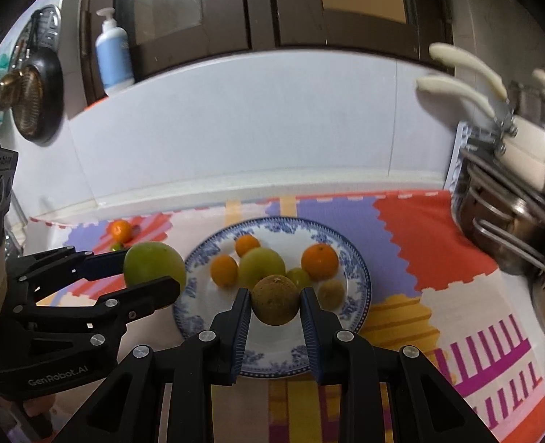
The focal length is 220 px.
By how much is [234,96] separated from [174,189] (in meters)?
0.187

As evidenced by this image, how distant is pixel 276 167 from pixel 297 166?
0.109 ft

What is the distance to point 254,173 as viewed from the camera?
0.353 m

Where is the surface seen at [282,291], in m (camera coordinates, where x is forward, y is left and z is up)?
(0.109, -0.005, -0.035)

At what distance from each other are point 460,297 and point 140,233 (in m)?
0.496

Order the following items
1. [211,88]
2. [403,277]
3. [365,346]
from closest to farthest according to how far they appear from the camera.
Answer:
1. [365,346]
2. [403,277]
3. [211,88]

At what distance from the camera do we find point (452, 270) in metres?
0.219

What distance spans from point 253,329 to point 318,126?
11.02 inches

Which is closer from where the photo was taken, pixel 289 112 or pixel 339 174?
pixel 289 112

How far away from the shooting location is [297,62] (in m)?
0.249

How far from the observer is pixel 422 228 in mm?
289

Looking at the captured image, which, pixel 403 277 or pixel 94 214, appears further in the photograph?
pixel 94 214

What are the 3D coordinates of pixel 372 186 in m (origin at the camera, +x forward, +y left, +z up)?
(0.342, -0.165, 0.060)

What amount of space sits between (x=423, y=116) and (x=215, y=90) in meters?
0.326

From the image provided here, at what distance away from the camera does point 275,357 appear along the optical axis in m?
0.166

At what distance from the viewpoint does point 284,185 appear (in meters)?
0.347

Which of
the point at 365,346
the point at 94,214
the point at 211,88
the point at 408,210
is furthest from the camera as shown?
the point at 94,214

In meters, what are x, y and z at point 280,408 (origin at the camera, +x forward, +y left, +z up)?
(0.133, -0.006, -0.149)

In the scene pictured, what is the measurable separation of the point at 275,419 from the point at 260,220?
252 mm

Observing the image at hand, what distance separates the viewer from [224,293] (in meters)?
0.234

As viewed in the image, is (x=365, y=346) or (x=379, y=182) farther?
(x=379, y=182)

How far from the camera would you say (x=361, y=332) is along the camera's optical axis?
183mm

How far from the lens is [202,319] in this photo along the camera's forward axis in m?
0.202
